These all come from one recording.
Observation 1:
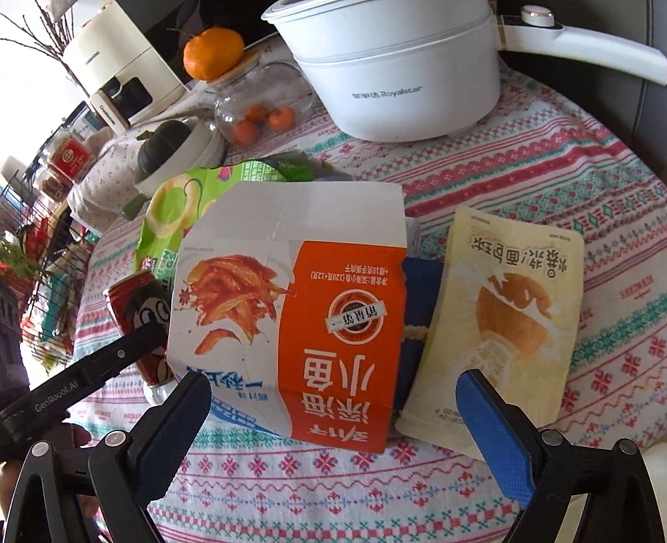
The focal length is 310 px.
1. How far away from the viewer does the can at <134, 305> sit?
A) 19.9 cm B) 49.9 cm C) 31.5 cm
A
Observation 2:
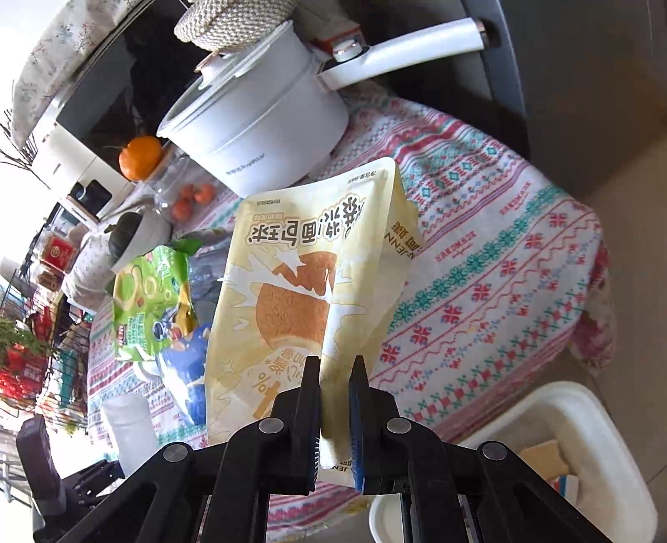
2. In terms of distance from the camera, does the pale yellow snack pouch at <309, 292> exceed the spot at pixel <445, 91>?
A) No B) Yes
A
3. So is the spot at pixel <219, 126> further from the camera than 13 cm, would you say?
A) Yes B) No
A
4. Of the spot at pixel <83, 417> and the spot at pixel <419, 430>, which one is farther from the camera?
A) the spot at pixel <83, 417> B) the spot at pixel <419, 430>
A
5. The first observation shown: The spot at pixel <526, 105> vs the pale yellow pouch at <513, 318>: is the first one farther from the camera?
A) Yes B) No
A
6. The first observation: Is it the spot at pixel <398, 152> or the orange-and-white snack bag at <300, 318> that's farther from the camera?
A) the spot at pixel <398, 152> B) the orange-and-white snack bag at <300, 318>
A
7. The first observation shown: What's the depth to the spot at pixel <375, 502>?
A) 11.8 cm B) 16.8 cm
B
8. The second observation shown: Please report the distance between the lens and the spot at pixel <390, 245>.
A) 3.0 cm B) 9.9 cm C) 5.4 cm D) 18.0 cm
B
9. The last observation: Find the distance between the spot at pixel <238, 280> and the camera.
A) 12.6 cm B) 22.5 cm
A
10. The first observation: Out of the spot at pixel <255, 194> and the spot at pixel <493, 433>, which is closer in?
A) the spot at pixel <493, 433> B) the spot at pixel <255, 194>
A
